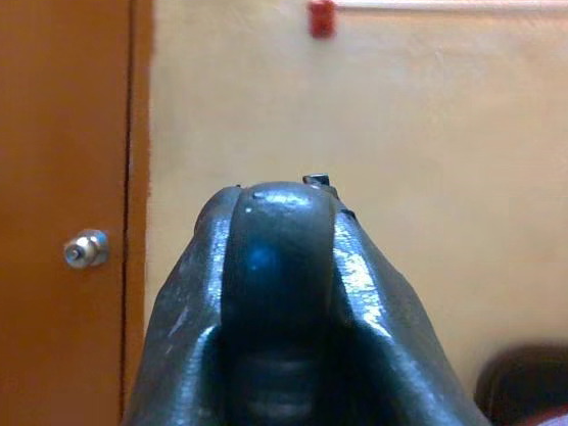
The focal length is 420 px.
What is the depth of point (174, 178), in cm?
65.7
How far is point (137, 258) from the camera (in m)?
0.67
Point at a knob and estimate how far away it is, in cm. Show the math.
Position in the image: (84, 249)
Edges: (64, 249), (107, 249)
Apparent size = 107 − 64 = 43 px
Actual size ≈ 6.6 cm
Distance from the camera = focal length × actual size / apparent size = 420 × 6.6 / 43 = 64.5 cm
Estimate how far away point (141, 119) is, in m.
0.64
